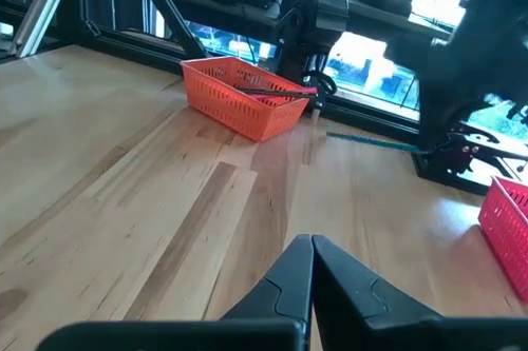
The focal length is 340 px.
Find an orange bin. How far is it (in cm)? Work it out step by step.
Location: (262, 117)
Opposite edges: (183, 71), (296, 121)
Apparent span = sqrt((296 - 183)^2 + (121 - 71)^2) = 124 px
Real span ≈ 16.1 cm
Depth = focal length * real span / apparent span = 340 * 16.1 / 124 = 44.1 cm
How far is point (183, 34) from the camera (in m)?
0.526
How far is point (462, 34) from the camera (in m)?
0.340
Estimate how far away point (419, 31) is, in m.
0.895
